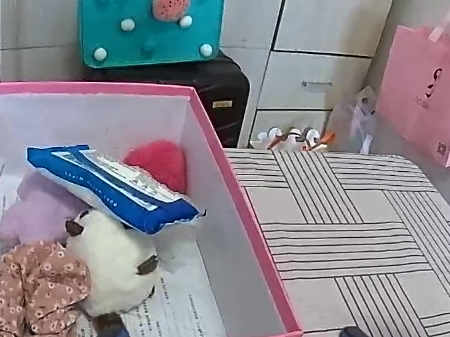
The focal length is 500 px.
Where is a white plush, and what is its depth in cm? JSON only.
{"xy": [115, 270], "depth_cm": 34.5}
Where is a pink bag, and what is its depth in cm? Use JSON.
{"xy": [433, 95], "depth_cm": 107.5}
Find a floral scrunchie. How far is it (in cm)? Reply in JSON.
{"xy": [28, 298], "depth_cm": 31.8}
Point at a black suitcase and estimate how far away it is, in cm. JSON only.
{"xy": [225, 95], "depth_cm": 106.0}
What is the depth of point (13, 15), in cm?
97.3
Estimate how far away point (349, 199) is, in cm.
57.2
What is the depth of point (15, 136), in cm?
43.7
